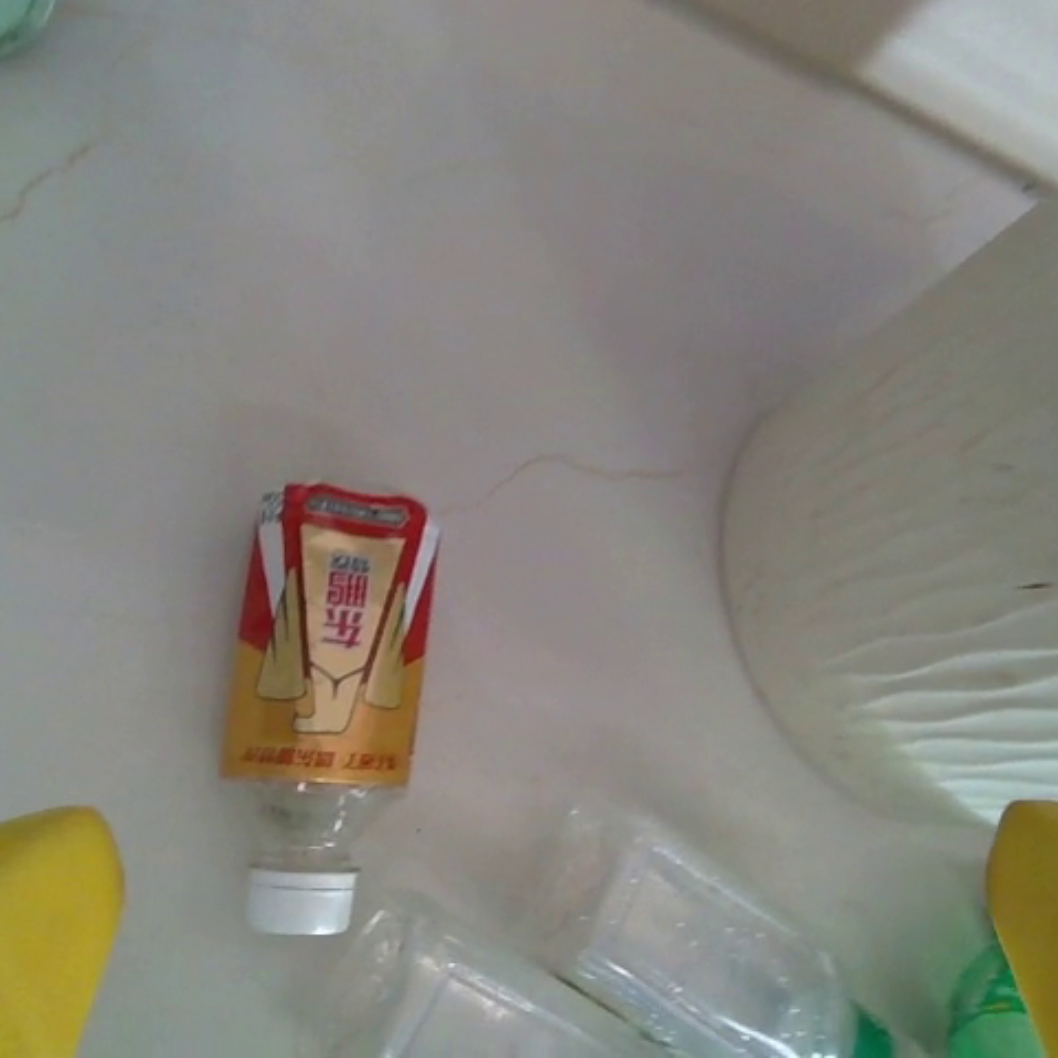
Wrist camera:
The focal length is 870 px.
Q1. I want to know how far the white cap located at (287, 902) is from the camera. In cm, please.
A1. about 24.4 cm

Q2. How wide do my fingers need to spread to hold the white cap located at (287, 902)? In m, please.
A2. about 0.016 m

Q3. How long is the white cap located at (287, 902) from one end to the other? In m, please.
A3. about 0.029 m

